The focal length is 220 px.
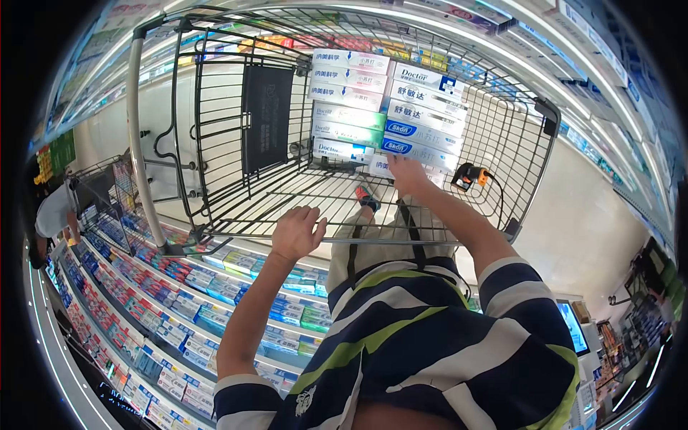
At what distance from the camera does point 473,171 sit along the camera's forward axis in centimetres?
59.0

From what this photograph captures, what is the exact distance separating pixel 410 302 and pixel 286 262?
0.23 metres

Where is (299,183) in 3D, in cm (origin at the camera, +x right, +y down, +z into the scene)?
(-17.1, -14.8, 65.3)

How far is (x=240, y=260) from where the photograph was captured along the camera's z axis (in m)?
1.56

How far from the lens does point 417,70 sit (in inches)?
19.19

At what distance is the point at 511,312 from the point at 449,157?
535 millimetres

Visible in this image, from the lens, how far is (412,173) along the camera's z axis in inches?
19.56

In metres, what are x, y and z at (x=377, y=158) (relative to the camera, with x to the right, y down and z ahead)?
(0.059, -0.195, 0.568)

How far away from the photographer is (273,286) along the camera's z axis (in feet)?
1.21

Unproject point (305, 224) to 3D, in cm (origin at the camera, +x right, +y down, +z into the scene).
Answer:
(-9.2, -1.3, 40.5)

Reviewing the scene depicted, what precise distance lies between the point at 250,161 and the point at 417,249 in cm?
44.6

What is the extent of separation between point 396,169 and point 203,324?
1449 mm

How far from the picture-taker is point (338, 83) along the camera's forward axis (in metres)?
0.53

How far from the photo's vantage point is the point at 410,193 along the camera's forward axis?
0.50 meters

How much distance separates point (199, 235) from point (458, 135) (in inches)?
29.00

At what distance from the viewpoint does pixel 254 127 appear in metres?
0.43

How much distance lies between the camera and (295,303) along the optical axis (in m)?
1.39
